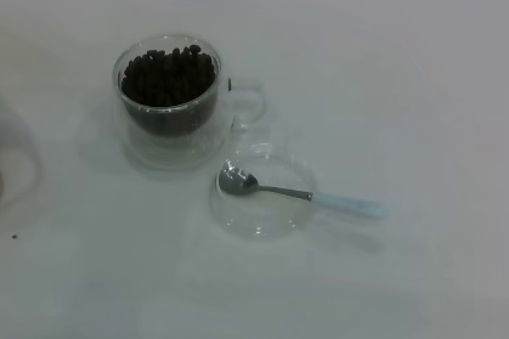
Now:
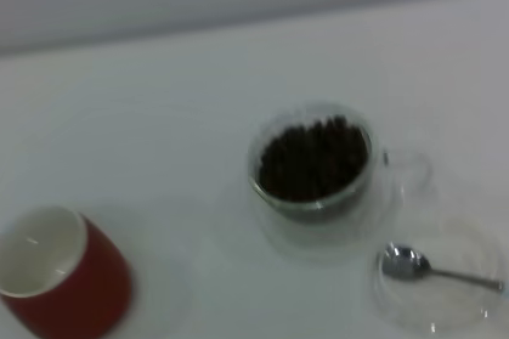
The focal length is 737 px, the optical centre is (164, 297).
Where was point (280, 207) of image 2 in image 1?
[138, 110]
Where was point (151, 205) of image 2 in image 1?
[19, 119]
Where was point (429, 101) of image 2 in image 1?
[270, 60]
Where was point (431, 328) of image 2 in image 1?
[257, 232]
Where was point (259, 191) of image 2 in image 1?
[121, 96]
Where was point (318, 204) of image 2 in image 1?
[171, 109]
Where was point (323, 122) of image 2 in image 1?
[181, 50]
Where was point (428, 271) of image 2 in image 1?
[256, 187]
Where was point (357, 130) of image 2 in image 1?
[209, 58]
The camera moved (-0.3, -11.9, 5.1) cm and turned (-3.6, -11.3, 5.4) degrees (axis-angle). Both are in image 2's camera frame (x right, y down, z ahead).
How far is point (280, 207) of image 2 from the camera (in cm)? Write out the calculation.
Match in image 1: (138, 110)
Lens distortion: small
Without the rotation = (138, 110) rotated by (3.6, 11.3, -5.4) degrees = (265, 54)
Parallax in y = 54 - 207 = -153 px
Pixels from centre = 54 - 297 = -243 px
Depth = (focal length · move down - pixels from centre · move ahead) / parallax = (737 · (-11.9) - (-243) · 5.1) / (-153) = (-8770.3 - (-1239.3)) / (-153) = -7531 / (-153) = 49.2 cm
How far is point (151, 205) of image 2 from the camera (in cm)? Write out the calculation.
Match in image 1: (19, 119)
Lens distortion: small
Without the rotation = (19, 119) rotated by (3.6, 11.3, -5.4) degrees = (147, 81)
Parallax in y = 81 - 205 = -124 px
Pixels from centre = 81 - 297 = -216 px
Depth = (focal length · move down - pixels from centre · move ahead) / parallax = (737 · (-11.9) - (-216) · 5.1) / (-124) = (-8770.3 - (-1101.6)) / (-124) = -7668.7 / (-124) = 61.8 cm
